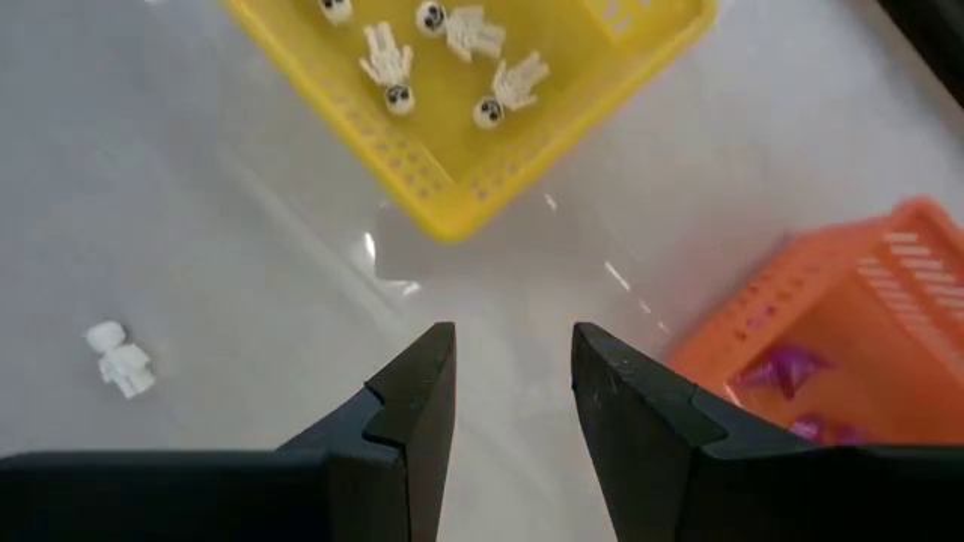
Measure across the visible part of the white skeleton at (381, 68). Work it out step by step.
True span ≈ 1.8 cm
Edge pixels: (364, 70), (410, 67)
Span in the image = √((410 − 364)² + (70 − 67)²) = 46 px
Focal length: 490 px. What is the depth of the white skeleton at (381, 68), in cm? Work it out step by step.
Distance = focal length × true span / span in the image = 490 × 1.8 / 46 = 19.2 cm
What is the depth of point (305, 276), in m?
0.217
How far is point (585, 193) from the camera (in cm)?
21.1
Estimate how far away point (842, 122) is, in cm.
20.6
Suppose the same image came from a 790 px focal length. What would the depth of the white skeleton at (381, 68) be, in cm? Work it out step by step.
Distance = focal length × true span / span in the image = 790 × 1.8 / 46 = 30.9 cm
